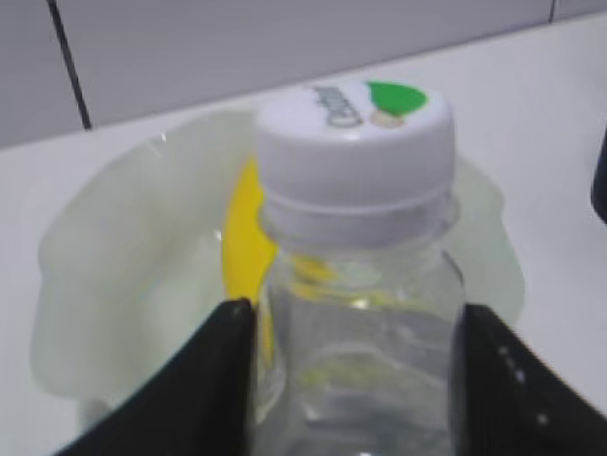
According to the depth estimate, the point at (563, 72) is 0.49 m from the camera.
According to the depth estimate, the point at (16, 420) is 0.29 m from the camera.
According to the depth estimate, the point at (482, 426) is 0.10 m from the camera.
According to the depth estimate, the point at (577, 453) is 0.07 m from the camera.
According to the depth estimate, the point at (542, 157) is 0.41 m from the camera.
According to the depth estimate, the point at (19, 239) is 0.38 m from the camera.
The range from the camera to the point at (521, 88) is 0.48 m.
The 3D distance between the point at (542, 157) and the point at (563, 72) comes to 0.12 m.
